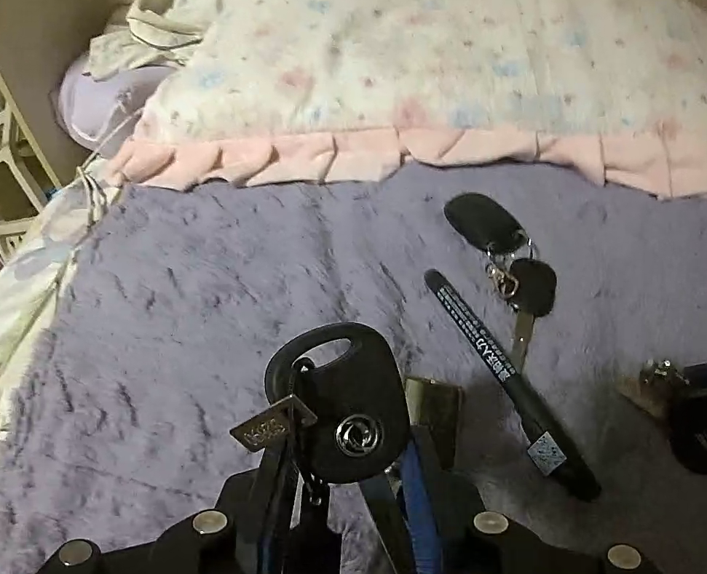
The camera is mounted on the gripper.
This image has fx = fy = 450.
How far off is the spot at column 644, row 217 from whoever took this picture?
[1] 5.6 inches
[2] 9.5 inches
2
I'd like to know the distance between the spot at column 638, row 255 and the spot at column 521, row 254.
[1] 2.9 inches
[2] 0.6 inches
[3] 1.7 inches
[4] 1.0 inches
1
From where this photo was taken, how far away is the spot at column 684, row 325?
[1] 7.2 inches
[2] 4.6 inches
1
